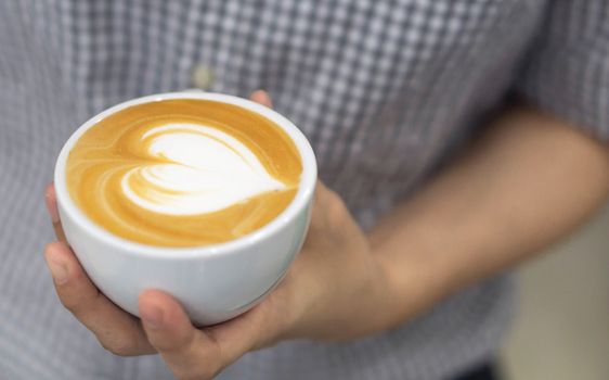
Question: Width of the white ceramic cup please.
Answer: 9.2 centimetres

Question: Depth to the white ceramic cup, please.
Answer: 42.3 centimetres

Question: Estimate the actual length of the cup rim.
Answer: 10.5 centimetres

